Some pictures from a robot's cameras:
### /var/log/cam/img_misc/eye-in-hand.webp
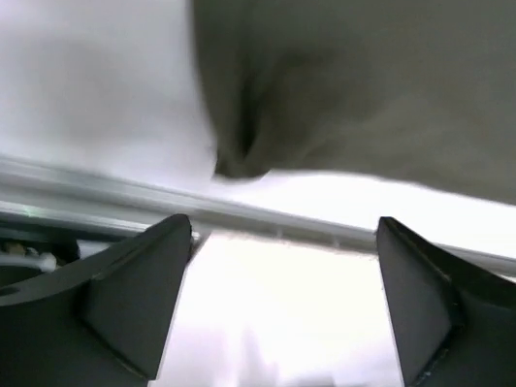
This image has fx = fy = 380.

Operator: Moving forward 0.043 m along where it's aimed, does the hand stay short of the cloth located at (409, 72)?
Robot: yes
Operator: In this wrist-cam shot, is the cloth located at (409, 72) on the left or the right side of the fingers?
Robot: right
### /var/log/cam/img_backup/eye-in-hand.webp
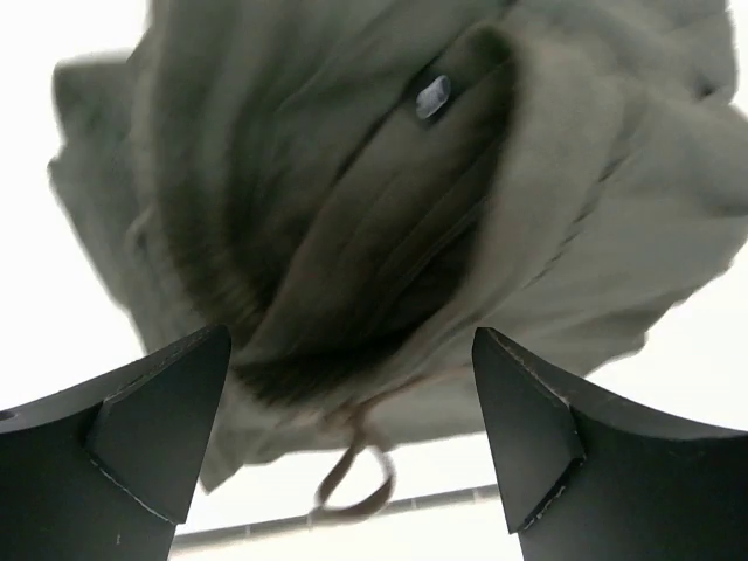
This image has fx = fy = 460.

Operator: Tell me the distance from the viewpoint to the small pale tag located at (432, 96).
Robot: approximately 0.162 m
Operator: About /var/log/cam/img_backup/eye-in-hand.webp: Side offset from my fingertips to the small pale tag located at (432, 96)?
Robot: 0.029 m right
